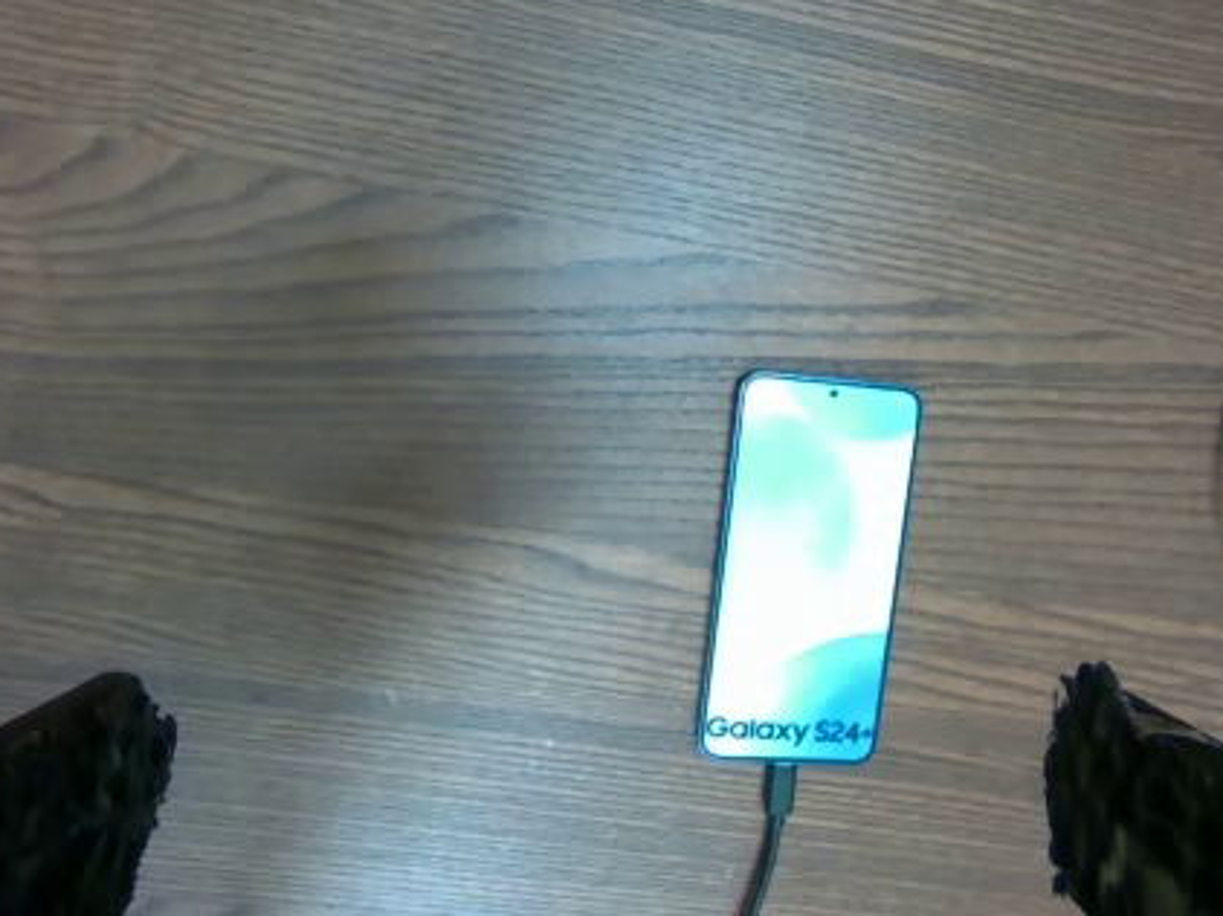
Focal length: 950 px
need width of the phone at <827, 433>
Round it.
I'd put it at 7cm.
